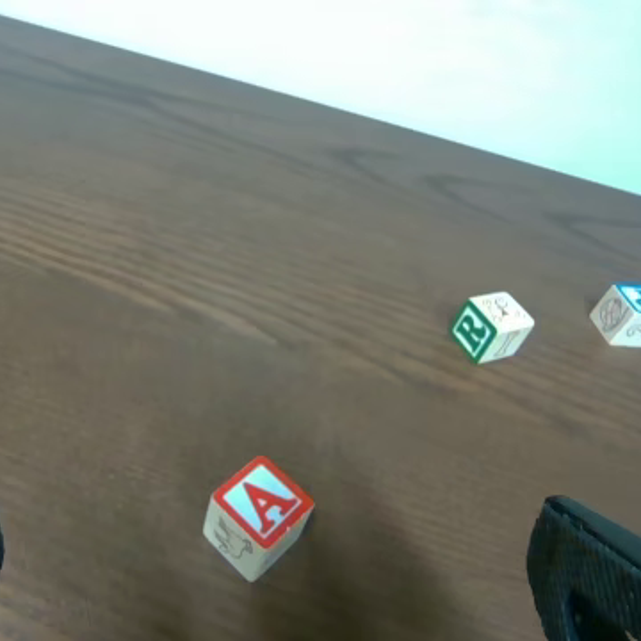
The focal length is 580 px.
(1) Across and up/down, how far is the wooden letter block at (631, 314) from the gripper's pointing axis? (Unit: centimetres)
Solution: 23.5 centimetres to the right; 8.4 centimetres down.
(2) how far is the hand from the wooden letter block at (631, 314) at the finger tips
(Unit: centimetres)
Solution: 36.0 centimetres.
